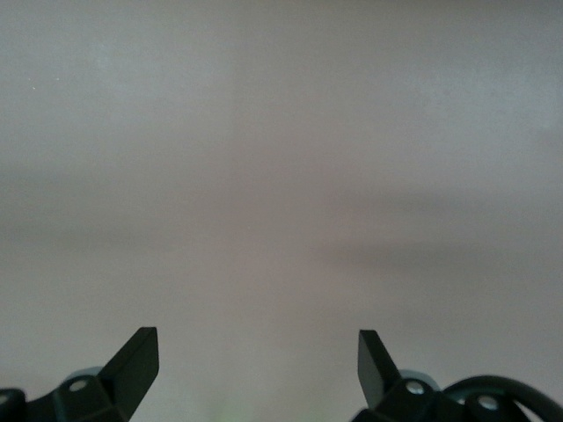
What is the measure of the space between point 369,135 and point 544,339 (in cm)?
49.9

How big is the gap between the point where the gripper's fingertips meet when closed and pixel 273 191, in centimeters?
38.5

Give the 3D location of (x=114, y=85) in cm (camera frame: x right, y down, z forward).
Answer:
(-24.9, -18.7, 49.8)

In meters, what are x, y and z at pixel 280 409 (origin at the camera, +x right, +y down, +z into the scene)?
(-0.007, 0.381, 0.653)

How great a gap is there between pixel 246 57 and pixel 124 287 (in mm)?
427

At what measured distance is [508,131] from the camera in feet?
1.697

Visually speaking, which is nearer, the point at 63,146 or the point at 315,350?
the point at 63,146

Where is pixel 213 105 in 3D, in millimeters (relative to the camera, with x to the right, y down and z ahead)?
(-105, -158, 505)

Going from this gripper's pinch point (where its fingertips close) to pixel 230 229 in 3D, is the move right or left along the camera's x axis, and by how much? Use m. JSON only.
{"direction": "left", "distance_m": 0.077}

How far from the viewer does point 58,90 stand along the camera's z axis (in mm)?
499

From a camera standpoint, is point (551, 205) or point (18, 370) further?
point (18, 370)

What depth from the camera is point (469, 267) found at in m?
0.576

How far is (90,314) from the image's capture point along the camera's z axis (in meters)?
0.595

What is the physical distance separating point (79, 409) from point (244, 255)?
0.472 meters

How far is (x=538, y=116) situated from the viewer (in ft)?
1.680

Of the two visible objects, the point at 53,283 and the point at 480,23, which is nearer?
the point at 480,23

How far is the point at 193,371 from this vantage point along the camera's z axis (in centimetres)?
62.8

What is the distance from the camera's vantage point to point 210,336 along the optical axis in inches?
23.93

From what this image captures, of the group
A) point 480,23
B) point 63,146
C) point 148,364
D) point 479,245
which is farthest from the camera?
point 479,245

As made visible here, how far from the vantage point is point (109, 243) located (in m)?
0.562

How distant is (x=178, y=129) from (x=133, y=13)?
0.168 meters

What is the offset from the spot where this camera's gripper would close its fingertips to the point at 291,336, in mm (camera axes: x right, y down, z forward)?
(25, 162, 445)

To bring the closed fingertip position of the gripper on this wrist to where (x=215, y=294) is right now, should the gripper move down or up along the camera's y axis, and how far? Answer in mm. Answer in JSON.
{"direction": "down", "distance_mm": 83}

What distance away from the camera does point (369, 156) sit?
52.6cm

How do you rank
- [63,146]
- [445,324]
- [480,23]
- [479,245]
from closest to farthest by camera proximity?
[480,23] < [63,146] < [479,245] < [445,324]

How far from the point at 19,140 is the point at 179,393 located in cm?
51.5

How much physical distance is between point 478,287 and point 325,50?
1.539ft
